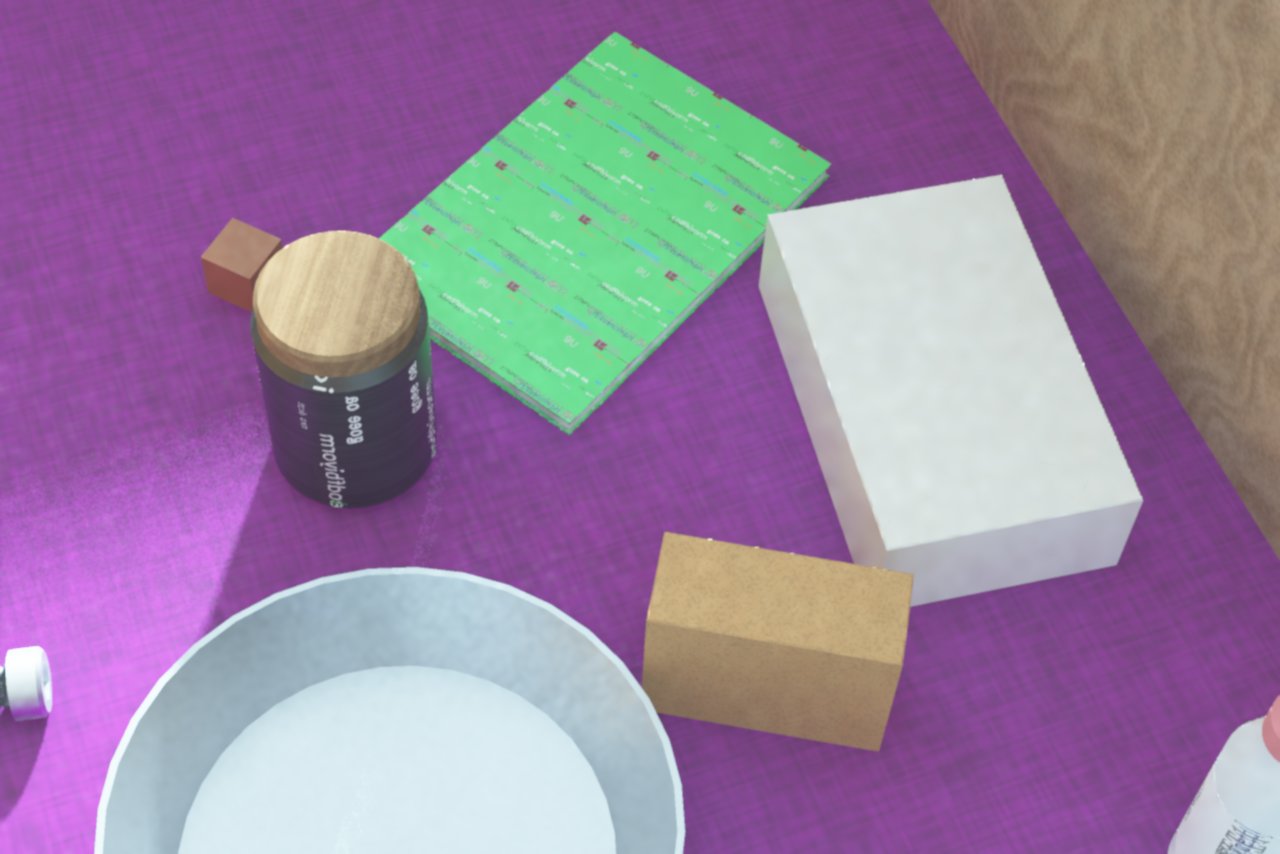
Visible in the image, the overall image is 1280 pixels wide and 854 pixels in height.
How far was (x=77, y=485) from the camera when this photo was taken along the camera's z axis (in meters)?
1.05

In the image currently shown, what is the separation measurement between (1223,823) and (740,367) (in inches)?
13.21

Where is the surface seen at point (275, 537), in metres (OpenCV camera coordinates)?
(-0.170, 0.051, 1.037)

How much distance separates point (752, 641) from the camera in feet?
3.03

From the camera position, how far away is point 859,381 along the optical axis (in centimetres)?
102.6

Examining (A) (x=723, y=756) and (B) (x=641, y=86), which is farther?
(B) (x=641, y=86)

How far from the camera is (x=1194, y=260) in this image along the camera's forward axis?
41.06 inches

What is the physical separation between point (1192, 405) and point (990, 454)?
139 mm

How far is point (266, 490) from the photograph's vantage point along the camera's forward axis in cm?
105.2

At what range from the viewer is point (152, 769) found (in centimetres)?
93.8

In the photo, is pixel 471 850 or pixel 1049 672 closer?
pixel 471 850

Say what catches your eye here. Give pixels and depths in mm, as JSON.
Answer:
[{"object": "book", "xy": [596, 227], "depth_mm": 1134}]

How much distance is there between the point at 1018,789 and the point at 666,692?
160 millimetres

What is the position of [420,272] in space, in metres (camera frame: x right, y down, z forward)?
(-0.110, -0.077, 1.114)

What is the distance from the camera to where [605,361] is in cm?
108.7

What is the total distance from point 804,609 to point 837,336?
16.4cm

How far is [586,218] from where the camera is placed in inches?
44.78

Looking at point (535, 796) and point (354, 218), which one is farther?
point (354, 218)
